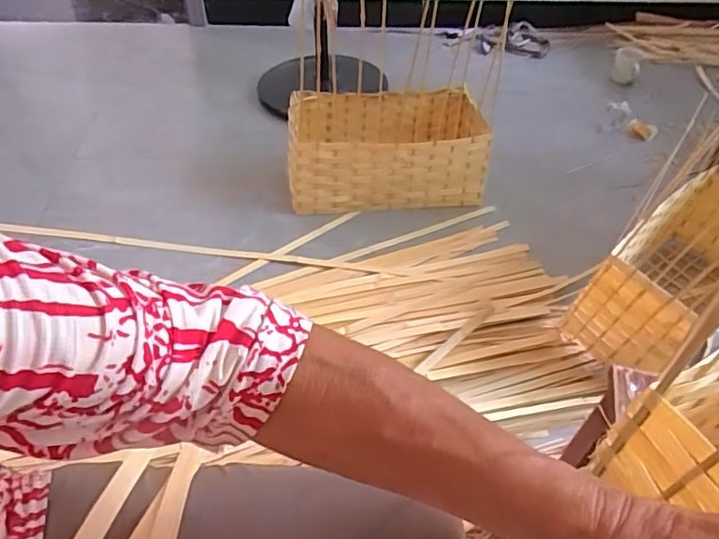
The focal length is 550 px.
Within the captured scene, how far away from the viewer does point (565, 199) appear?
1.349 metres

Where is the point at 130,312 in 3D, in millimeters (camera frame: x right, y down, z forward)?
(-103, 19, 249)

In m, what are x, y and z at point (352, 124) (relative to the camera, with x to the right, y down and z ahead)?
(-0.017, -0.338, 1.285)

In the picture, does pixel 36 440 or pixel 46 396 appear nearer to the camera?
pixel 46 396

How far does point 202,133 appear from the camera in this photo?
58.20 inches

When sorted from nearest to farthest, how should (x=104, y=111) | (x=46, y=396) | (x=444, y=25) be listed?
(x=46, y=396) < (x=104, y=111) < (x=444, y=25)

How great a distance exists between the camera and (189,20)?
2026 mm

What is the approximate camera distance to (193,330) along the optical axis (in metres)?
0.269

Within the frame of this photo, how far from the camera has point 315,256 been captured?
1.163m

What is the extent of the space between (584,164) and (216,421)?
1315mm

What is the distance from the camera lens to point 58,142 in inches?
60.75

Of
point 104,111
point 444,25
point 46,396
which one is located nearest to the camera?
point 46,396

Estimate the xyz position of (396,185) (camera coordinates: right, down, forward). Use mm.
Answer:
(81, -183, 1199)

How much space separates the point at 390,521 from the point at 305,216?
93.5 cm

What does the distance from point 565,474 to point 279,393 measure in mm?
140

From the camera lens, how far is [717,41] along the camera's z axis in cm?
185.7

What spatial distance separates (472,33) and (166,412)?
1921mm

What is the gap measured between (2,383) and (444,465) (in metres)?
0.188

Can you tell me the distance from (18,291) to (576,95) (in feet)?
5.857

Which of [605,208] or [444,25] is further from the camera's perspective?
[444,25]

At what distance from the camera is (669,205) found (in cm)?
103.2

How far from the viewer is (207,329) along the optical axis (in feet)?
0.905

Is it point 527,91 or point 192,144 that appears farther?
point 527,91
